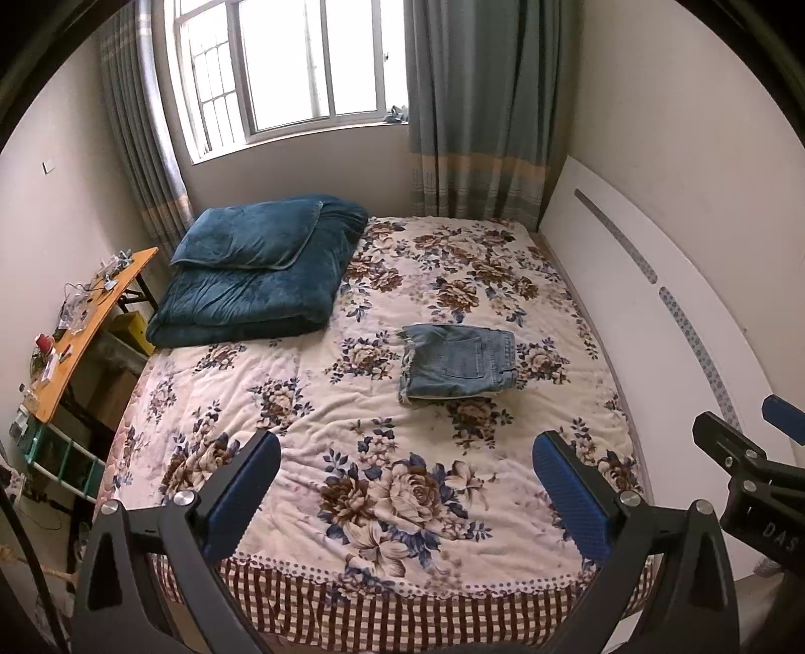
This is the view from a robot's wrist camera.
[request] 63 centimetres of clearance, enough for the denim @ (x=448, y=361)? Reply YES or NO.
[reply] YES.
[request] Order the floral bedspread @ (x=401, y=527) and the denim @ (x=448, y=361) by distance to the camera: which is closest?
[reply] floral bedspread
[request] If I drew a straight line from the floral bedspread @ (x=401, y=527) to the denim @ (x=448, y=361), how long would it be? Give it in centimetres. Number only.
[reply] 46.0
